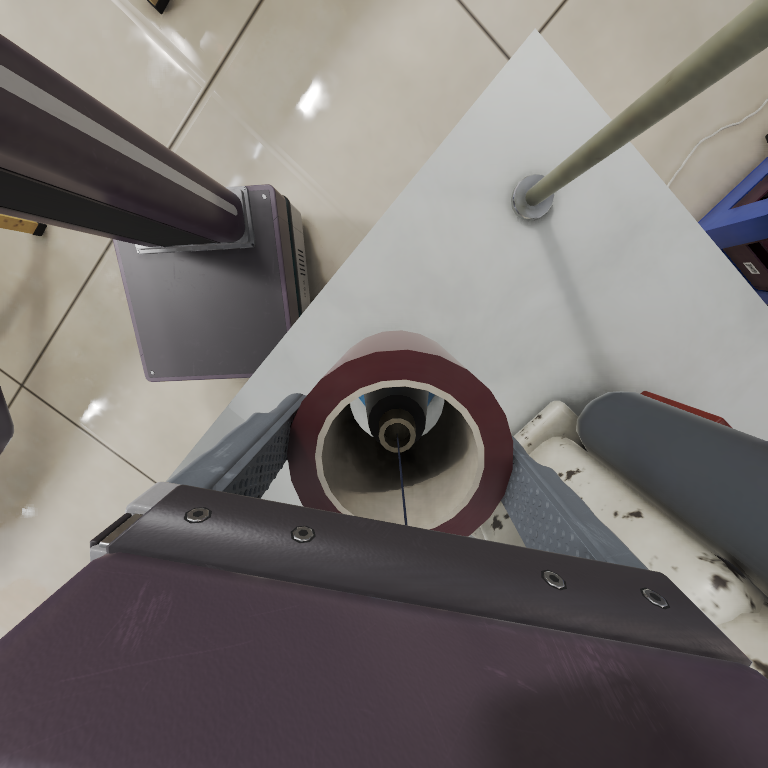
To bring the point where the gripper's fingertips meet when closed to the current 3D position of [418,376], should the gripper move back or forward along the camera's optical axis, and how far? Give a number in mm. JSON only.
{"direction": "back", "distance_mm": 44}

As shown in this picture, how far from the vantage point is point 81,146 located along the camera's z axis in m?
0.340

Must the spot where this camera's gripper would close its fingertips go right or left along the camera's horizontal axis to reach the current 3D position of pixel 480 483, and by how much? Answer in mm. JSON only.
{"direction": "right", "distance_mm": 37}

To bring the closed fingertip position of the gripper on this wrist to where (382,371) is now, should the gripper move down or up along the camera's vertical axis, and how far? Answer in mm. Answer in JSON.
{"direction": "up", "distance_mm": 33}

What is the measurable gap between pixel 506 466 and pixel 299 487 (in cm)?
9.7

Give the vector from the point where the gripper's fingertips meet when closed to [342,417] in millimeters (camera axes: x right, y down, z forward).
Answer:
(-35, -6, 27)

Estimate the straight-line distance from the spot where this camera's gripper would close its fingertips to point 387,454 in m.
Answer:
0.056

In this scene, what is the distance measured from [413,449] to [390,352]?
120mm

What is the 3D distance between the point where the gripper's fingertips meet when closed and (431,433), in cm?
6.7

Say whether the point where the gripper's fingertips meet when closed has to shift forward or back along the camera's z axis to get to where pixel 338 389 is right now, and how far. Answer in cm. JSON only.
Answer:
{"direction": "back", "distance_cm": 4.2}

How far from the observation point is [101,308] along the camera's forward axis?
3.370 ft

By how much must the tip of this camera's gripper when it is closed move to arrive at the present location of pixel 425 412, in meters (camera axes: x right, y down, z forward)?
(0.018, -0.010, 0.018)

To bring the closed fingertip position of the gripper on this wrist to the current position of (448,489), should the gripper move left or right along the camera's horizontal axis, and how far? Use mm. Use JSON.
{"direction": "right", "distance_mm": 26}

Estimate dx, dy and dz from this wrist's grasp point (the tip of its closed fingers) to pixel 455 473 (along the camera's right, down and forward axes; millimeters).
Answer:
(30, 21, -9)

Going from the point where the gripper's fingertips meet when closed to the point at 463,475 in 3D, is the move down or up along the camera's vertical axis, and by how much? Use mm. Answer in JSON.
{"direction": "down", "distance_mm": 19}

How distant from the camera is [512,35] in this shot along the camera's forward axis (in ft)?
2.708

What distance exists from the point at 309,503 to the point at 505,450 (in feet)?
0.312

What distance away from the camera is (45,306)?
1.031 meters

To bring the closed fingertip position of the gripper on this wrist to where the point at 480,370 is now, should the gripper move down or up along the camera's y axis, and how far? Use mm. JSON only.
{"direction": "up", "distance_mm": 40}

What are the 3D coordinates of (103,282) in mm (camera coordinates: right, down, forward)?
(-871, -315, 1007)
